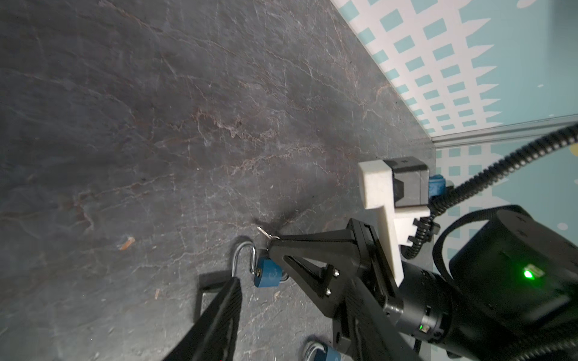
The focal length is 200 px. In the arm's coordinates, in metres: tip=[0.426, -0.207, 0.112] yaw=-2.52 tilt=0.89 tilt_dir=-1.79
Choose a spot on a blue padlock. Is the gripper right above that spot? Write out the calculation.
Blue padlock: pixel (267, 274)
Where the gripper would land: (208, 248)
Error right in the picture ≈ 0.054 m
Error up in the picture ≈ -0.030 m
Picture right, in the arm's axes = (cos(yaw), sin(yaw)) = (cos(-2.52), sin(-2.52)) = (-0.813, -0.582)
Picture up, in the arm's axes = (-sin(yaw), cos(yaw)) = (0.582, -0.813)
Move = error right * picture right + error up * picture up = 0.054 * (-0.813, -0.582) + (-0.030) * (0.582, -0.813) = (-0.061, -0.007) m
New position = tip + move = (0.426, -0.207) + (-0.061, -0.007) = (0.365, -0.214) m
Distance to move = sqrt((-0.061)^2 + (-0.007)^2) = 0.061 m
Lined up (within 0.02 m)? 0.061 >= 0.02, so no
